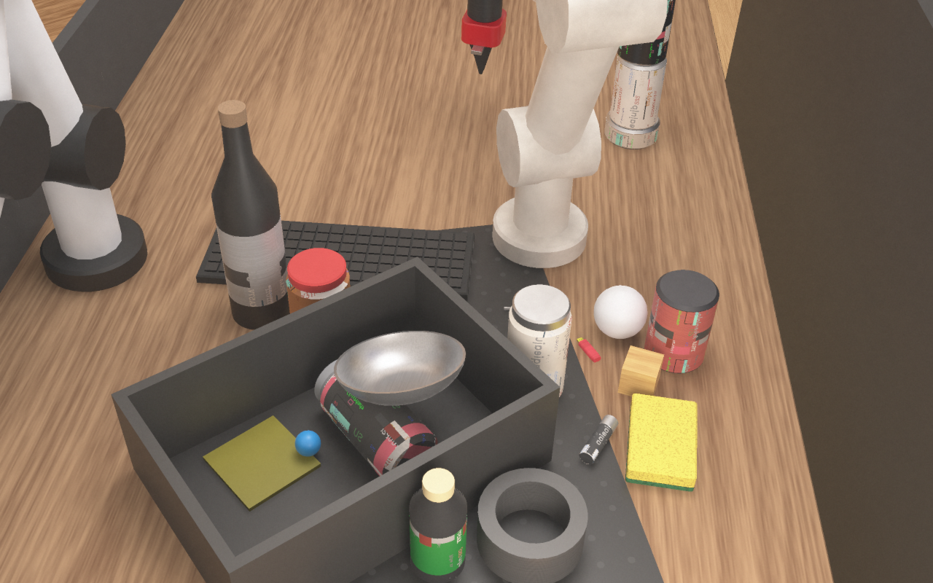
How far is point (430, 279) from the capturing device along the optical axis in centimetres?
119.2

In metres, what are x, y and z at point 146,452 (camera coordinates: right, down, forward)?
(-0.313, 0.158, 1.005)

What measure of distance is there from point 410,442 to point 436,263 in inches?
14.34

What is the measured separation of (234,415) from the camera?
1.161m

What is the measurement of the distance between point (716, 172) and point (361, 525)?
0.869 metres

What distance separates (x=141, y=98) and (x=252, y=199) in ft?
2.105

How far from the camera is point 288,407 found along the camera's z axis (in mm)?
1196

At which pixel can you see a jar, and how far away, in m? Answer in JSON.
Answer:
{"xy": [373, 425], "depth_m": 1.091}

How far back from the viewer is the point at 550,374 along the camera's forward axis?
1.169 meters

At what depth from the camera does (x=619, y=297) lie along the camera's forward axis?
4.129 ft

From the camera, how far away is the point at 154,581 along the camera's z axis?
1023mm

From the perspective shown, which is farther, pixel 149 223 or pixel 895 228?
pixel 149 223

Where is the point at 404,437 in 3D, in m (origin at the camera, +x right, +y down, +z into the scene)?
(-0.065, 0.152, 1.072)

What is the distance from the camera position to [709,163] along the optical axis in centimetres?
159.5

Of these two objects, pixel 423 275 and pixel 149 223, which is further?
pixel 149 223

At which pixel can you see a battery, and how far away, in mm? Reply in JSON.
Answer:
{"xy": [598, 439], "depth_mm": 1150}

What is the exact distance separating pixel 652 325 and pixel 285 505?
477 mm

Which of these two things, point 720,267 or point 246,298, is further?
point 720,267

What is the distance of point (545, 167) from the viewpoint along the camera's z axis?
1.297 metres
